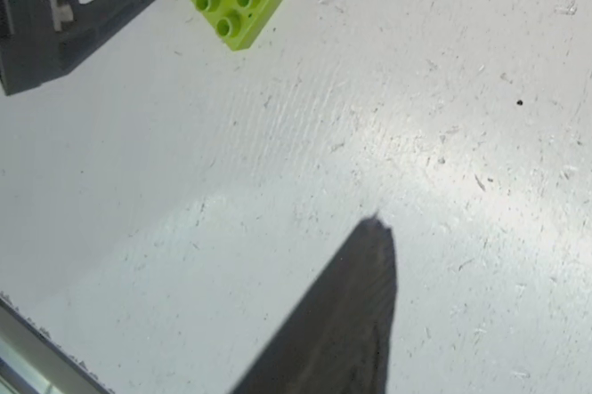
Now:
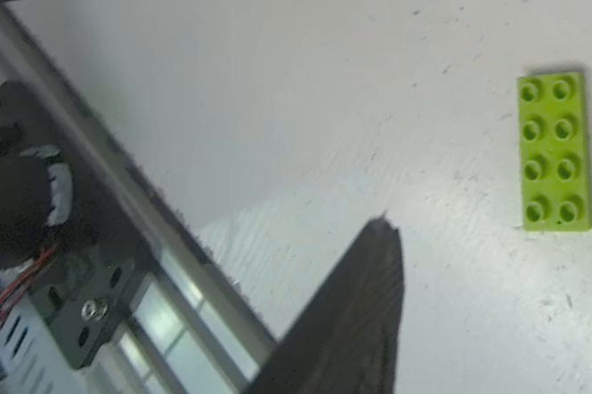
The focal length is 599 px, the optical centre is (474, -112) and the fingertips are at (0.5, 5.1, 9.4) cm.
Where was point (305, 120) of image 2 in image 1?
[125, 176]
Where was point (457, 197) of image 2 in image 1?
[298, 240]
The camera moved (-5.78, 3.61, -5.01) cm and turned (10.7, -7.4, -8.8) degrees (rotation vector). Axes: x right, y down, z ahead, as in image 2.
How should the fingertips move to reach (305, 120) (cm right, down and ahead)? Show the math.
Match in image 1: (125, 176)
Lens distortion: small
Without the rotation = (125, 176) rotated by (-10.7, 7.4, 8.8) degrees = (144, 245)
Parallax in x = 144 − 305 = -161 px
Pixels from centre = 144 − 474 = -330 px
Depth = (focal length × move right − pixels from centre × move ahead) / parallax = (599 × (-5.78) − (-330) × (-5.01)) / (-161) = (-3462.22 − 1653.3) / (-161) = -5115.52 / (-161) = 31.8 cm
Right of the camera ≈ -9.0 cm
Down from the camera ≈ 11.5 cm
From the fingertips = (right, down, depth) − fingertips = (-9.0, 11.5, 31.8) − (0.5, 5.1, 9.4) = (-9.5, 6.4, 22.4) cm
Would closing now pinch that exact spot? no
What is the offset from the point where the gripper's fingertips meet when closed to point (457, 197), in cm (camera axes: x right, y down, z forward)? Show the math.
Match in image 1: (298, 240)
Lens distortion: small
Without the rotation = (298, 240) rotated by (-10.7, 7.4, 8.8) degrees = (296, 363)
Parallax in y = 363 − 197 = 166 px
Pixels from centre = 363 − (-112) = 475 px
Depth = (focal length × move down − pixels from centre × move ahead) / parallax = (599 × 3.61 − 475 × (-5.01)) / 166 = (2162.39 − (-2379.75)) / 166 = 4542.14 / 166 = 27.4 cm
Right of the camera ≈ -0.8 cm
Down from the camera ≈ 13.1 cm
From the fingertips = (right, down, depth) − fingertips = (-0.8, 13.1, 27.4) − (0.5, 5.1, 9.4) = (-1.3, 8.0, 18.0) cm
Would closing now pinch that exact spot? no
